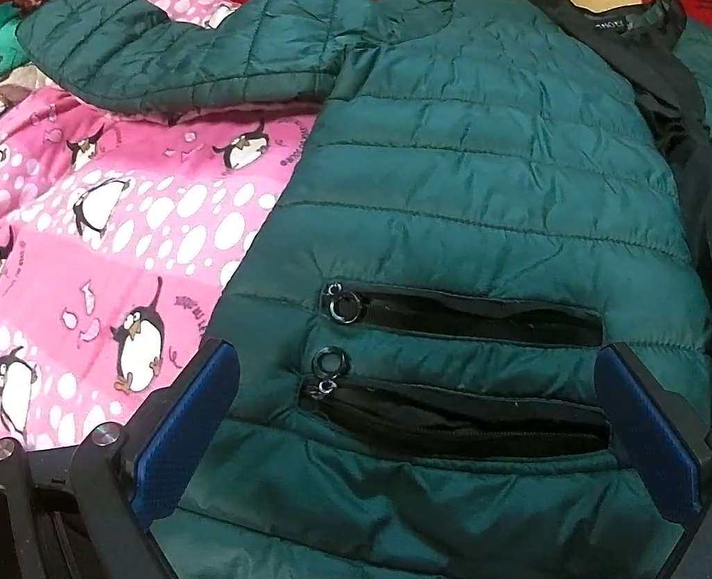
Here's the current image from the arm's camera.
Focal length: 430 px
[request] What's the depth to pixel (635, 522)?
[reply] 105 mm
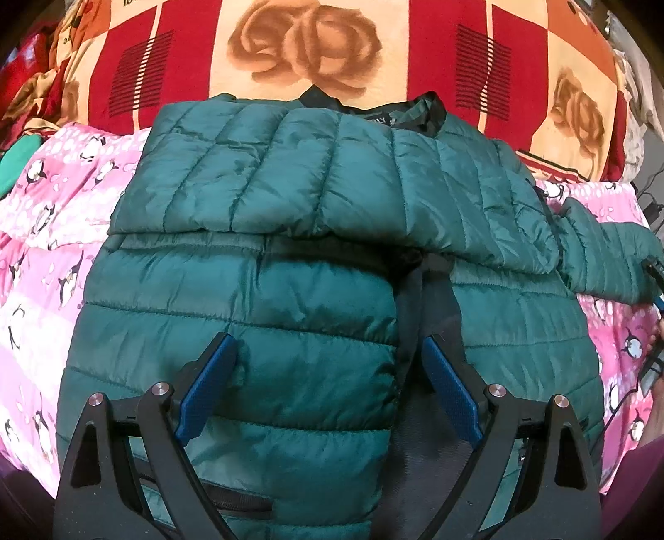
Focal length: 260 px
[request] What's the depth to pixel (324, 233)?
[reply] 146 mm
